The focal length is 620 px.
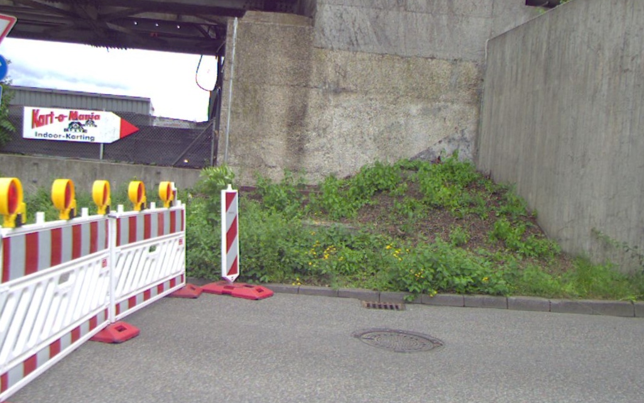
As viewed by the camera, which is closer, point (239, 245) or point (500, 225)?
point (239, 245)

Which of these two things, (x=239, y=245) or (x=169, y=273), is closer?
(x=169, y=273)

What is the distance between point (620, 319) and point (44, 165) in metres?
10.2

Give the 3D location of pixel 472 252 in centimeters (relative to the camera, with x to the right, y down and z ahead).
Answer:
(194, 64, 855)

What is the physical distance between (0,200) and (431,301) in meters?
8.76

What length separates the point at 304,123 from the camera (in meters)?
12.9

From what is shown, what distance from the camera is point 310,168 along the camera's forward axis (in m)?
13.0

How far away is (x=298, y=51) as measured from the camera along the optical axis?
12.7 m

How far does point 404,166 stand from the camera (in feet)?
39.6

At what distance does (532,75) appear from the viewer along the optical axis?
11.2m

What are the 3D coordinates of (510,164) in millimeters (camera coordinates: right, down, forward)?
(3372, -654, 11851)

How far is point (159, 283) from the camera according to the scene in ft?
22.0

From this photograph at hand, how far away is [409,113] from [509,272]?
5606mm

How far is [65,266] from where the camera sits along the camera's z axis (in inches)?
167

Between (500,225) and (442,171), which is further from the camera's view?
(442,171)

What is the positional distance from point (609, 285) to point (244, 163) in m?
6.99

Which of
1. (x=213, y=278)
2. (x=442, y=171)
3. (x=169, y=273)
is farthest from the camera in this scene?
(x=442, y=171)

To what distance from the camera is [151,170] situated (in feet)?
40.6

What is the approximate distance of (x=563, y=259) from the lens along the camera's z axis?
979 centimetres

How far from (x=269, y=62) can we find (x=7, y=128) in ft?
18.3

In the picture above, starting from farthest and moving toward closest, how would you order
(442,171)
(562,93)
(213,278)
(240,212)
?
(442,171) > (562,93) > (240,212) > (213,278)

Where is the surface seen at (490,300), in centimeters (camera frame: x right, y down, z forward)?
(201, 116, 794)

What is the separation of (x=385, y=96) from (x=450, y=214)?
11.3 ft
